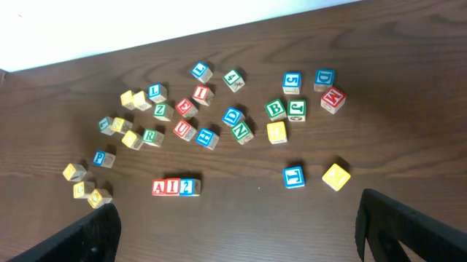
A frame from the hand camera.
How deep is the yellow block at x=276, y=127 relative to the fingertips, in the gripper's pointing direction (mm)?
Roughly 309 millimeters.
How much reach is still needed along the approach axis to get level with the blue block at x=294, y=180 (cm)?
Roughly 24.2 centimeters.
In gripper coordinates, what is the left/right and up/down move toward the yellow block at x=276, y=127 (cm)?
7.7 centimeters right, 9.8 centimeters down.
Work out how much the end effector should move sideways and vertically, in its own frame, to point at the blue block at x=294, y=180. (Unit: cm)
10.0 centimeters right, 16.1 centimeters down.
